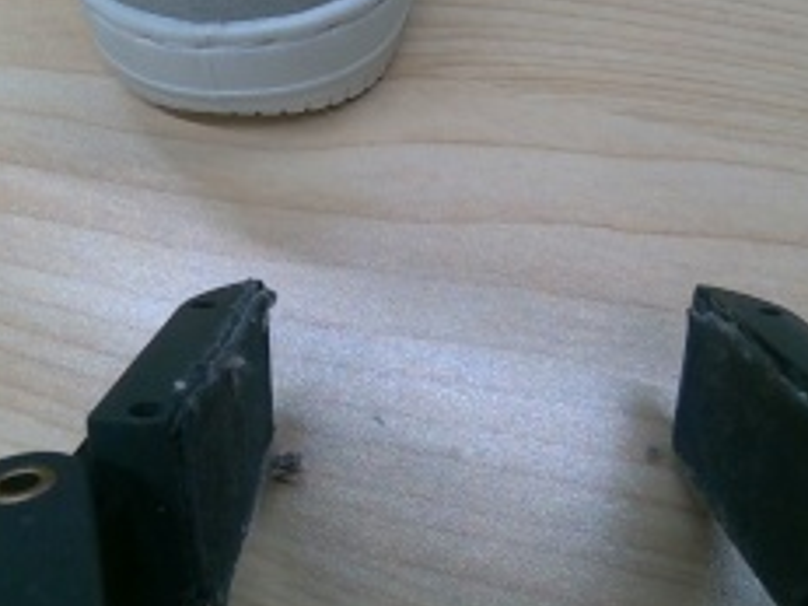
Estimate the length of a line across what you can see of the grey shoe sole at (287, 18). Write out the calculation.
True size ≈ 5.2 cm
Opposite edges: (99, 43), (411, 3)
Apparent size = √((411 - 99)² + (43 - 3)²) = 315 px
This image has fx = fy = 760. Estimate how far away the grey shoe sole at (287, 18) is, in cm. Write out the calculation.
Depth = focal length × true size / apparent size = 760 × 5.2 / 315 = 12.5 cm
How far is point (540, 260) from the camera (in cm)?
12.1
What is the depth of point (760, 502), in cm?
7.6
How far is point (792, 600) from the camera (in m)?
0.071
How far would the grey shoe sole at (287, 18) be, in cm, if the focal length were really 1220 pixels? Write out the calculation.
Depth = focal length × true size / apparent size = 1220 × 5.2 / 315 = 20.1 cm
